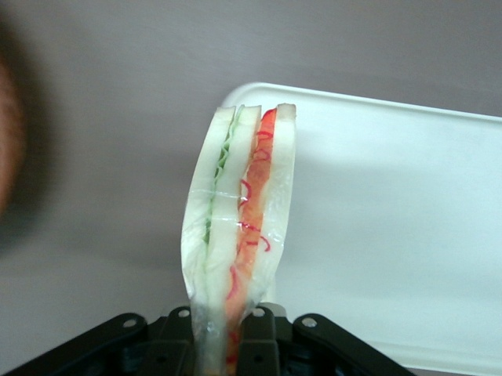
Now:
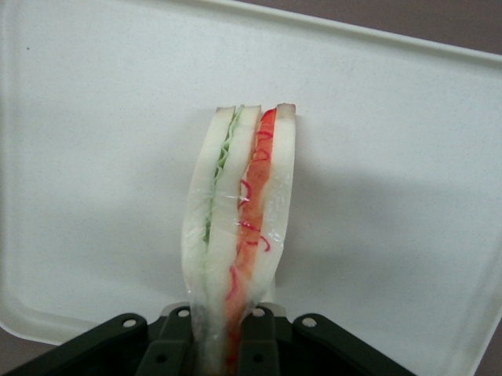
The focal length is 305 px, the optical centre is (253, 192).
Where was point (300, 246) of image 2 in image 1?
[436, 263]
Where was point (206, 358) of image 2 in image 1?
moved
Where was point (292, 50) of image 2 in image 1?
[439, 130]
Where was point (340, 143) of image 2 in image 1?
[470, 190]
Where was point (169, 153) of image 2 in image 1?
[344, 204]
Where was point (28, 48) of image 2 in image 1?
hidden
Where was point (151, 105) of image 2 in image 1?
[335, 171]
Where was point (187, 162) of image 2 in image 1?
[358, 210]
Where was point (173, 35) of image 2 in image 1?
[355, 123]
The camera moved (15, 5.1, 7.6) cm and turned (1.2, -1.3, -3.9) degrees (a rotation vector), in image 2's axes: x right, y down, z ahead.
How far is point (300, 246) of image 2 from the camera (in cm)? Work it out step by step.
Match in image 1: (436, 263)
Lens distortion: small
Corrected for the turn = (436, 263) rotated by (-1.2, 1.3, 3.9) degrees = (441, 284)
Parallax in x = 441 - 300 = 141 px
Pixels from centre = 441 - 253 = 188 px
Depth = (focal length × move right - pixels from centre × move ahead) / parallax = (305 × 15 - 188 × 7.6) / 141 = (4575 - 1428.8) / 141 = 3146.2 / 141 = 22.3 cm
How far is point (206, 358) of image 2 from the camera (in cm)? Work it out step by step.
Match in image 1: it moved, so can't triangulate
Estimated depth ≈ 11.1 cm
